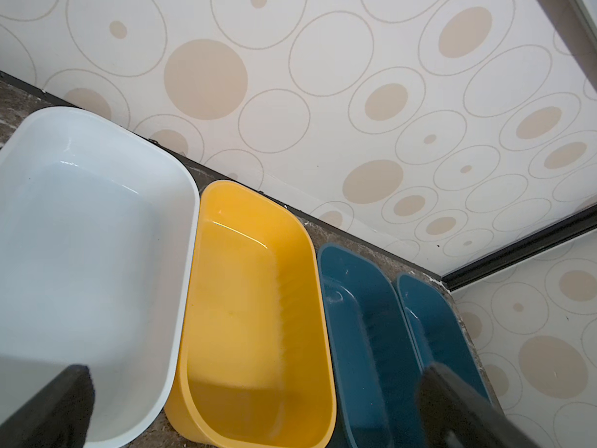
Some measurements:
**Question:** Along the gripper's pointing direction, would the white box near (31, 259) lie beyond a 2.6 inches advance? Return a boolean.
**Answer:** true

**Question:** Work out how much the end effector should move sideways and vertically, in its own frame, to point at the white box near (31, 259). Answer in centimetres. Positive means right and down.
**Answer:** (-18.7, 8.1)

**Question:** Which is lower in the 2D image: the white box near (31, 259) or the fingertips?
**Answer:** the fingertips

